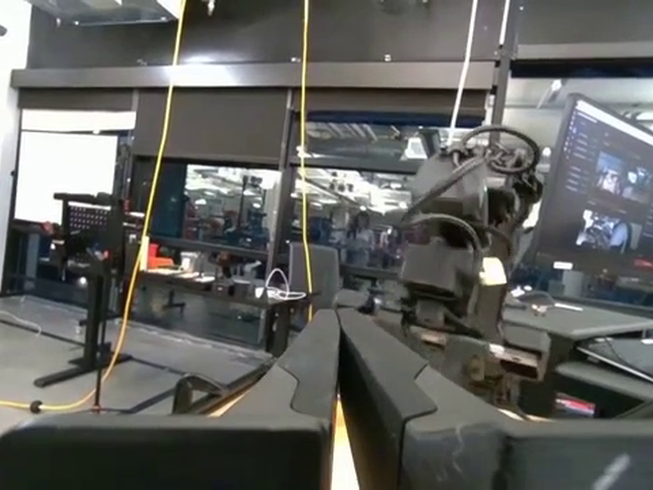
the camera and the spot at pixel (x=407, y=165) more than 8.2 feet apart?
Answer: yep
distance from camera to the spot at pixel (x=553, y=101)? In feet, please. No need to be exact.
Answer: approx. 10 feet
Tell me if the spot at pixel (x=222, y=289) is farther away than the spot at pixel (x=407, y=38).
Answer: nope
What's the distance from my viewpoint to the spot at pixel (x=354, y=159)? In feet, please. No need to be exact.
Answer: approx. 11 feet
